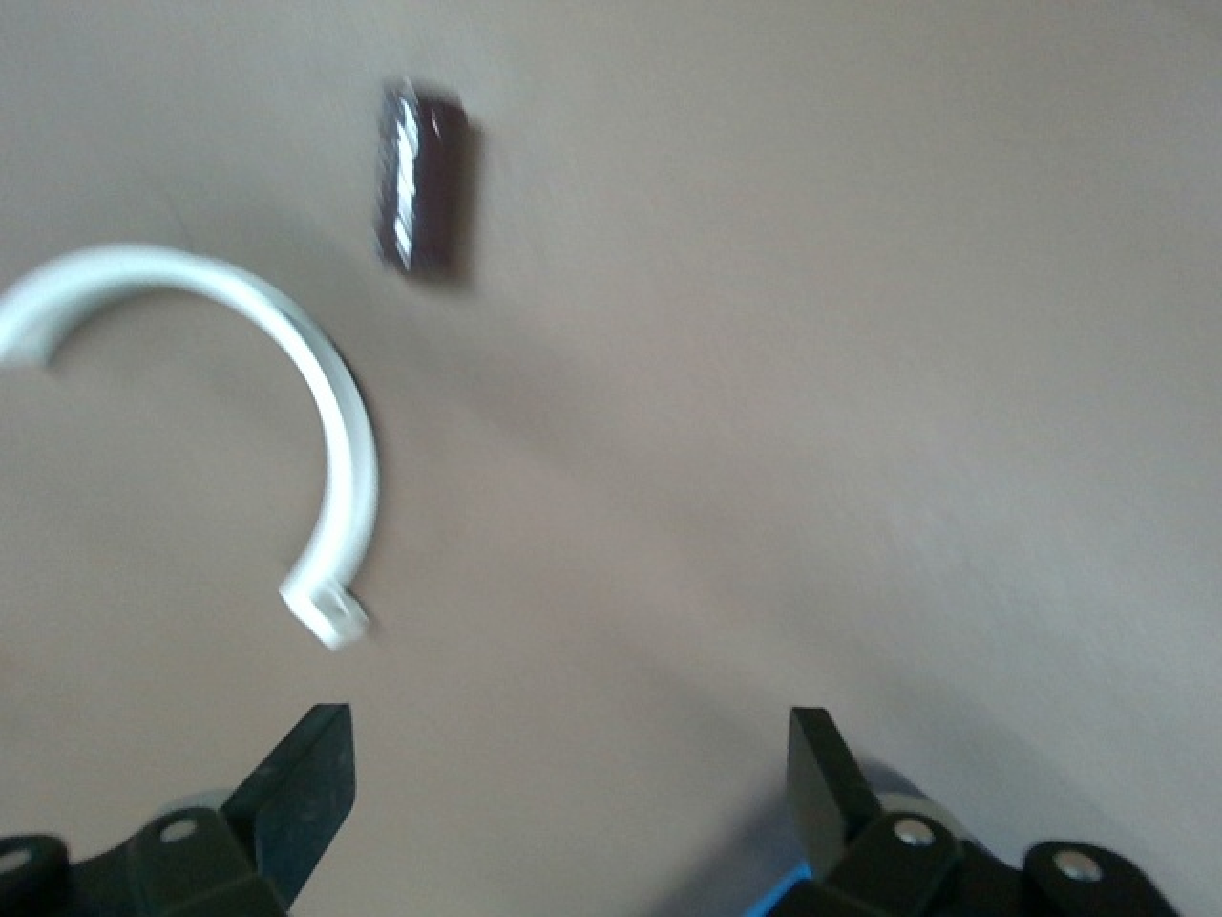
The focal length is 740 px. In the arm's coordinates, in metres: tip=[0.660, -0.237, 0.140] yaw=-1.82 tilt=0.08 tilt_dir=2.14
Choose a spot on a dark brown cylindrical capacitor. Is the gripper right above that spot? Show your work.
Dark brown cylindrical capacitor: pixel (422, 123)
Spot straight below the gripper: (610, 566)
Offset right in the image ≈ -0.061 m
Offset up in the image ≈ 0.169 m
Image right, in the arm's axes = (cos(yaw), sin(yaw)) = (cos(-1.82), sin(-1.82)) = (-0.247, -0.969)
Image up, in the arm's axes = (-sin(yaw), cos(yaw)) = (0.969, -0.247)
Move = offset right × image right + offset up × image up = -0.061 × (-0.247, -0.969) + 0.169 × (0.969, -0.247) = (0.179, 0.017) m
Target = tip + move = (0.660, -0.237) + (0.179, 0.017) = (0.839, -0.220) m
Distance to move = √(0.179² + 0.017²) = 0.180 m
Lined up (within 0.02 m)? 0.180 ≥ 0.02, so no
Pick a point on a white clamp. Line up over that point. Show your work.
White clamp: pixel (86, 281)
Spot straight below the gripper: (610, 566)
Offset right in the image ≈ -0.194 m
Offset up in the image ≈ 0.119 m
Image right, in the arm's axes = (cos(yaw), sin(yaw)) = (cos(-1.82), sin(-1.82)) = (-0.247, -0.969)
Image up, in the arm's axes = (-sin(yaw), cos(yaw)) = (0.969, -0.247)
Move = offset right × image right + offset up × image up = -0.194 × (-0.247, -0.969) + 0.119 × (0.969, -0.247) = (0.163, 0.159) m
Target = tip + move = (0.660, -0.237) + (0.163, 0.159) = (0.823, -0.078) m
Distance to move = √(0.163² + 0.159²) = 0.228 m
Already lined up (within 0.02 m)? 0.228 ≥ 0.02, so no
